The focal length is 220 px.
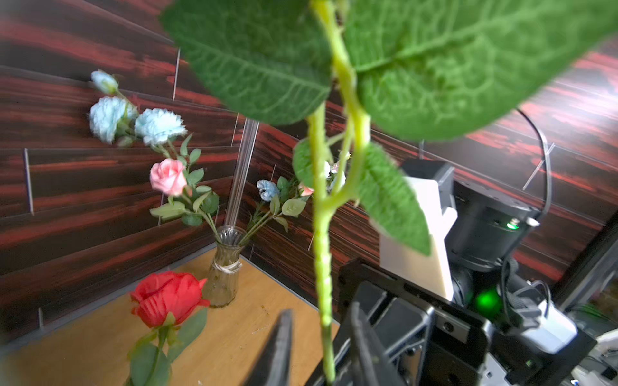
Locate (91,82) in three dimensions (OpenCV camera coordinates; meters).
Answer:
(-0.390, -0.183, 0.374)

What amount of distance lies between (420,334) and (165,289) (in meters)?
0.259

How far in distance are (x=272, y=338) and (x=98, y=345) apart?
649mm

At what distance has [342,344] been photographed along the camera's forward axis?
12.4 centimetres

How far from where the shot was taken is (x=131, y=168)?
0.486m

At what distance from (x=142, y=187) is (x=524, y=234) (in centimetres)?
68.7

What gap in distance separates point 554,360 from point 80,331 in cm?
80.9

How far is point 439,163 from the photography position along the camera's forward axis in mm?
130

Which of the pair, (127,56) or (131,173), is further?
(131,173)

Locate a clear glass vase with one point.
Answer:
(223, 267)

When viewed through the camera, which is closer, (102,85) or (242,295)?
(102,85)

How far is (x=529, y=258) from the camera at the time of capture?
0.541 m

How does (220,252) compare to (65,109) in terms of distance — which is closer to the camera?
(65,109)

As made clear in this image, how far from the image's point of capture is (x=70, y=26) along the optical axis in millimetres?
328

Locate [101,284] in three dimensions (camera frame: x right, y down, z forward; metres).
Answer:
(-0.529, 0.204, 0.530)

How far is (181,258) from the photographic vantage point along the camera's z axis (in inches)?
29.05

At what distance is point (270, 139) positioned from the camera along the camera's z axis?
0.765 meters

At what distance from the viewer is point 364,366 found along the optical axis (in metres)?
0.064
